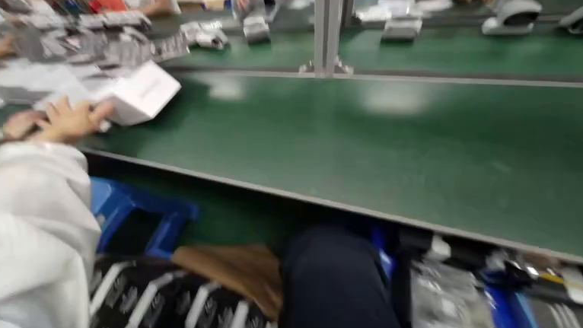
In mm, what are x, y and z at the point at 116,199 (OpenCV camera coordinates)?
(-510, 136, 660)

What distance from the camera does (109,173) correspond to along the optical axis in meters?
0.646

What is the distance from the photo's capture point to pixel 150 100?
0.381 meters

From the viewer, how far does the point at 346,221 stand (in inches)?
15.82

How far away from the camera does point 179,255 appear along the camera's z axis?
70.2cm

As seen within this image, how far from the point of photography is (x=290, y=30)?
961 millimetres

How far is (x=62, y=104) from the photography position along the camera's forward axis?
1.181 feet

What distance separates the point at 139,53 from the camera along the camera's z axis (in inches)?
20.49

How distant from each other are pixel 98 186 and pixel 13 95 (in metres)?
0.430

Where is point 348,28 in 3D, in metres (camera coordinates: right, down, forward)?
(0.173, -0.533, 0.652)

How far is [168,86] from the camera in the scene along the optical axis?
41.6 centimetres

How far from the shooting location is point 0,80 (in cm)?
48.5

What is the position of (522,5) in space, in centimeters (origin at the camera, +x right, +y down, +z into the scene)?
(48.6, -44.4, 50.2)
